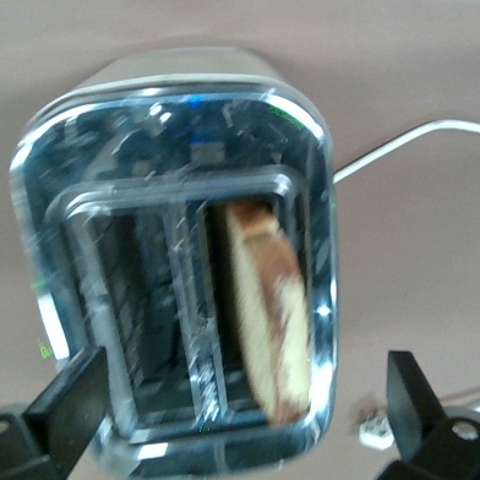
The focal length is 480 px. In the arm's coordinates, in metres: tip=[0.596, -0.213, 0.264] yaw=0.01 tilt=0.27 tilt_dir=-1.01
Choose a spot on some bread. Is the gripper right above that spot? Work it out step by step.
Bread: at (270, 327)
Going straight down, the gripper lands at: (239, 268)
Gap right in the image ~ 0.011 m
Gap up in the image ~ -0.016 m
Image right, in the arm's axes = (cos(yaw), sin(yaw)) = (cos(0.01), sin(0.01)) = (1.000, 0.010)
Image up, in the arm's axes = (-sin(yaw), cos(yaw)) = (-0.010, 1.000)
Move = gap right * image right + gap up * image up = 0.011 * (1.000, 0.010) + (-0.016) * (-0.010, 1.000) = (0.011, -0.016) m
Target = tip + move = (0.596, -0.213) + (0.011, -0.016) = (0.607, -0.229) m
Length of the move = sqrt(0.011**2 + (-0.016)**2) = 0.019 m
Lined up (within 0.02 m)? 0.019 < 0.02, so yes
